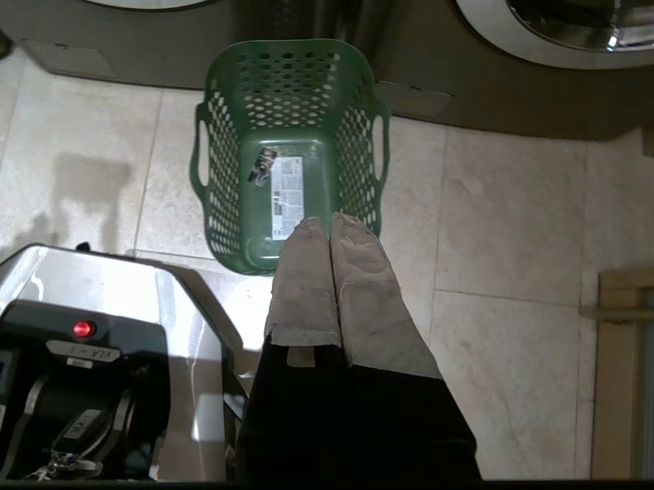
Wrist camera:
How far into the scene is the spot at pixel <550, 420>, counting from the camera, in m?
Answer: About 0.989 m.
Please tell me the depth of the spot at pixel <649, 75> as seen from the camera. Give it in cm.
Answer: Its depth is about 78.0 cm.
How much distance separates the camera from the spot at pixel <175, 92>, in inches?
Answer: The spot at pixel <175, 92> sits about 39.5 in away.
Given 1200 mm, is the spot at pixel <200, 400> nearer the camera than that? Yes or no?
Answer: Yes.
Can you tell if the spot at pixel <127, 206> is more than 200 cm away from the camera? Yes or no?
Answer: No.
